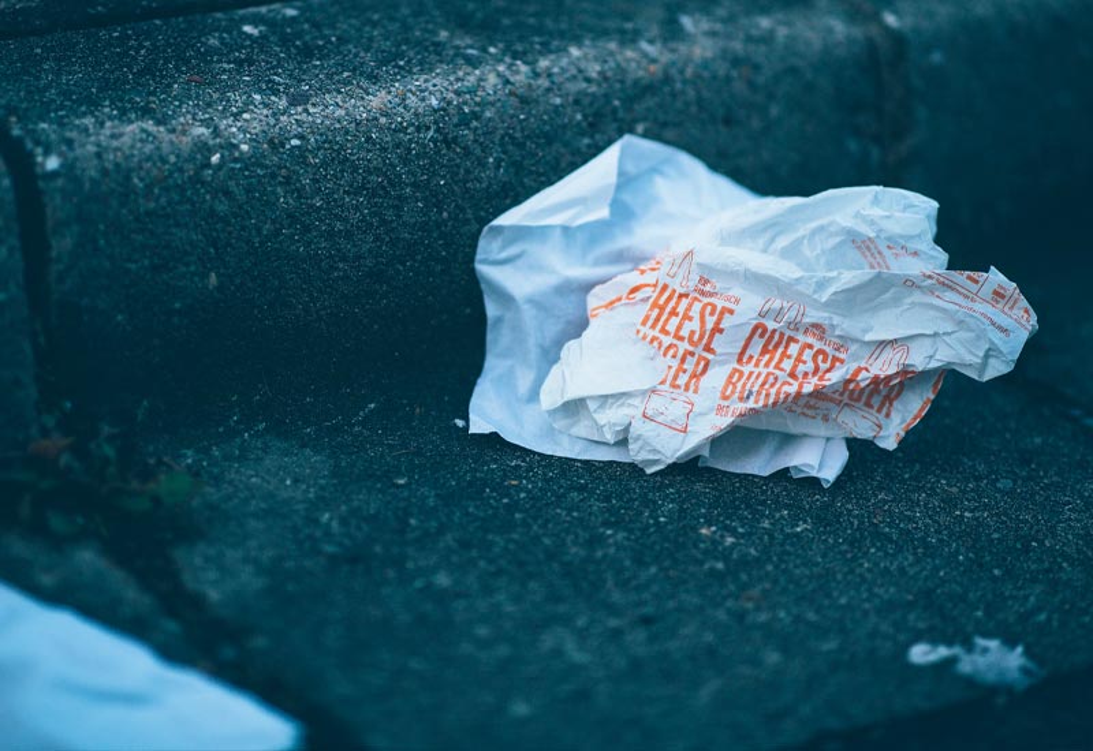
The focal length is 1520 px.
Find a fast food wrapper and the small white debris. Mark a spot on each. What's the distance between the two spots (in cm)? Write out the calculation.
Fast food wrapper: pixel (726, 317), depth ≈ 56.2 cm
Small white debris: pixel (981, 662), depth ≈ 49.3 cm
Difference across the image ≈ 13.7 cm
Depth difference = 56.2 - 49.3 = 6.9 cm
Distance = √(difference across the image² + depth difference²) = √(13.7² + 6.9²) = 15.3 cm
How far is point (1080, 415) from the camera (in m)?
0.65
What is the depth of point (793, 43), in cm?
71.1
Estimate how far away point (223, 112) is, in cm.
56.3
